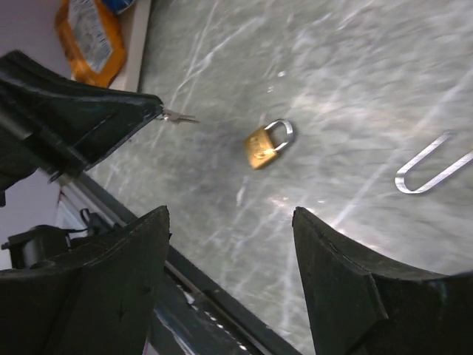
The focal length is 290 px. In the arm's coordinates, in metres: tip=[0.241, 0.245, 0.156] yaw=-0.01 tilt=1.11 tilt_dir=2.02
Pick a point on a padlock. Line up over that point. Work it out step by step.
Padlock: at (266, 144)
Spot straight below the gripper: (347, 204)
Offset right in the image ~ -0.077 m
Offset up in the image ~ 0.058 m
Image right, in the arm's axes = (cos(yaw), sin(yaw)) = (cos(-0.01), sin(-0.01)) = (1.000, -0.010)
Image up, in the arm's axes = (-sin(yaw), cos(yaw)) = (0.010, 1.000)
Move = offset right * image right + offset up * image up = -0.077 * (1.000, -0.010) + 0.058 * (0.010, 1.000) = (-0.076, 0.059) m
New position = tip + move = (0.241, 0.245) + (-0.076, 0.059) = (0.165, 0.304) m
Length of the move = sqrt((-0.076)**2 + 0.059**2) = 0.096 m
Lined up already (within 0.02 m)? 0.096 >= 0.02, so no
